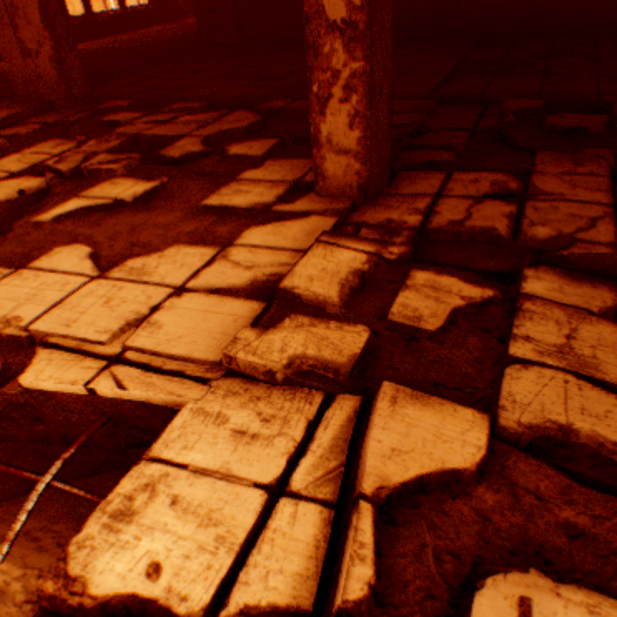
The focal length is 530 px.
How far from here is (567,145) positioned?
4.75 meters

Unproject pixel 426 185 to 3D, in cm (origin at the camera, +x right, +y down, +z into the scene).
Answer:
(87, -87, 410)

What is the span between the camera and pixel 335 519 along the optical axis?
73.3 inches

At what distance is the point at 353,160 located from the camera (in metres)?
3.73

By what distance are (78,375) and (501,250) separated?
2.42 m

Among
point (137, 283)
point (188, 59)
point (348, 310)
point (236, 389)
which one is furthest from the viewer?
point (188, 59)

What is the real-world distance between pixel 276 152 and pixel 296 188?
3.45ft

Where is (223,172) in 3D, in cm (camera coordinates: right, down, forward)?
(-74, -114, 491)

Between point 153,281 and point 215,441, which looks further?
point 153,281

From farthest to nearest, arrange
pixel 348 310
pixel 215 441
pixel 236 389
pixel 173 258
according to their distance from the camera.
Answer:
pixel 173 258 → pixel 348 310 → pixel 236 389 → pixel 215 441

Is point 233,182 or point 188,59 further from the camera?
point 188,59

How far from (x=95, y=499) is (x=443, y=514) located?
1297 millimetres

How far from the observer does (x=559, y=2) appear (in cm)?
943

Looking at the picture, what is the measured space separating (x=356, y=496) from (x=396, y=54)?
8.72m

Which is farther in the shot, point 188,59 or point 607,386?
point 188,59

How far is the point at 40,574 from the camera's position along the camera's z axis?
3.24m

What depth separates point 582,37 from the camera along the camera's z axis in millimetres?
8907

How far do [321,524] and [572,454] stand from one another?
40.9 inches

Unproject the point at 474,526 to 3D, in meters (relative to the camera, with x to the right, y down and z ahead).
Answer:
(0.53, 0.70, 1.60)

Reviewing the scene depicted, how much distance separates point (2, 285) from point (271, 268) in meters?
1.55

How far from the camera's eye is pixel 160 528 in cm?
158

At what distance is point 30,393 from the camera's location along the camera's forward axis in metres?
2.44

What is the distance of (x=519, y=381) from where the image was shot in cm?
219
